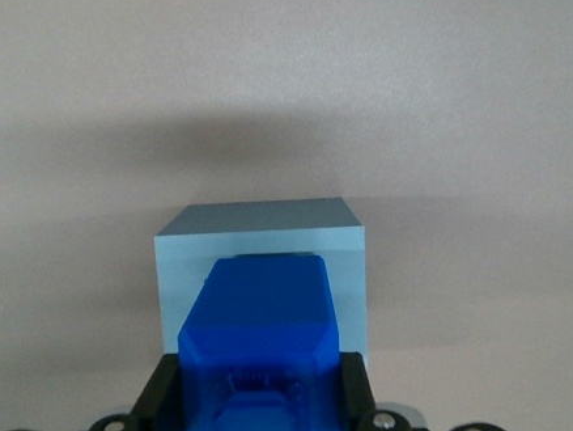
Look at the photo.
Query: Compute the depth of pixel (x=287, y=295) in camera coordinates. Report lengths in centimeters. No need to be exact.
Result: About 17 cm.
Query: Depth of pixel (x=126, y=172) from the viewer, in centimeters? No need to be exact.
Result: It's roughly 29 cm from the lens.
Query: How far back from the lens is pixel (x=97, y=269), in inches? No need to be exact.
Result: 12 in.
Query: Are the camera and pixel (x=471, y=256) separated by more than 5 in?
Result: Yep.
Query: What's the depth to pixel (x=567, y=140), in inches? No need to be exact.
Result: 11 in, roughly.
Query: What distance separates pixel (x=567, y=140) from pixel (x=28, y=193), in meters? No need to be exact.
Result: Estimated: 0.32 m.
